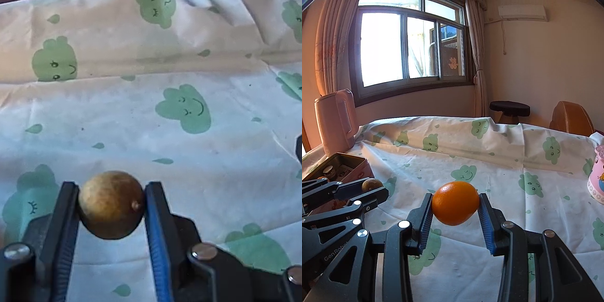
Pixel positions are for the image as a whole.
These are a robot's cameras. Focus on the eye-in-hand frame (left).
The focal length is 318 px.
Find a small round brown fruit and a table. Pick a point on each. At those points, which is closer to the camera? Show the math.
Small round brown fruit: pixel (112, 203), depth ≈ 10.2 cm
Table: pixel (120, 88), depth ≈ 28.5 cm
Comparison: 10.2 < 28.5
Closer to the camera: small round brown fruit
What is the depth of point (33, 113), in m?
0.262
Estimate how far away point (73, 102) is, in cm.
27.3
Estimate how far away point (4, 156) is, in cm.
21.5
